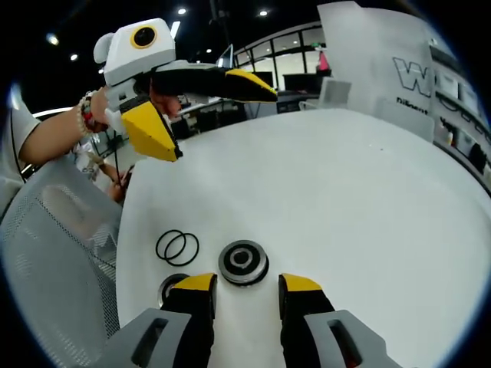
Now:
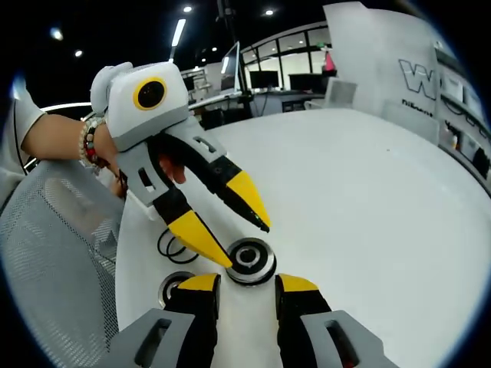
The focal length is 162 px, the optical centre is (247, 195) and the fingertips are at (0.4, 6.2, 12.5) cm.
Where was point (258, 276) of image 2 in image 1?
[251, 277]
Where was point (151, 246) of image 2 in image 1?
[149, 249]
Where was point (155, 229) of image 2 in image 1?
[153, 232]
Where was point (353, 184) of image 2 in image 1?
[346, 184]
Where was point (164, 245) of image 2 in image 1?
[162, 248]
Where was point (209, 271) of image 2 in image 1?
[205, 272]
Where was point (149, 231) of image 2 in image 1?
[148, 234]
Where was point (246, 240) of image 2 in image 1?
[240, 242]
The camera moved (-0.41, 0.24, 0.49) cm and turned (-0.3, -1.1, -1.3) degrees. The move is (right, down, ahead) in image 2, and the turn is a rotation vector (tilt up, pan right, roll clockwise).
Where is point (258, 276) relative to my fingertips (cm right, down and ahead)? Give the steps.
Same point in image 1: (251, 277)
Lens distortion: small
Corrected for the turn = (251, 277) rotated by (0.3, 1.1, 1.3) degrees = (252, 276)
Shift in x = 252 - 258 = -6 px, too small to triangulate
Estimated depth ~ 11.0 cm
Right of the camera ~ 0.8 cm
Down from the camera ~ 6.1 cm
Offset = (right, down, depth) - fingertips = (0.8, 6.1, 11.0) - (0.4, 6.2, 12.5) = (0.4, -0.1, -1.5) cm
If I closed now, would that point be between the fingertips? yes
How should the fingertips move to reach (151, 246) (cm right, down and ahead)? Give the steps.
Same point in image 1: (149, 249)
Lens distortion: too large to triangulate
Estimated depth ~ 16.3 cm
Right of the camera ~ -11.5 cm
Down from the camera ~ 6.2 cm
Offset = (right, down, depth) - fingertips = (-11.5, 6.2, 16.3) - (0.4, 6.2, 12.5) = (-11.9, 0.0, 3.8) cm
If I closed now, would that point be between the fingertips? no
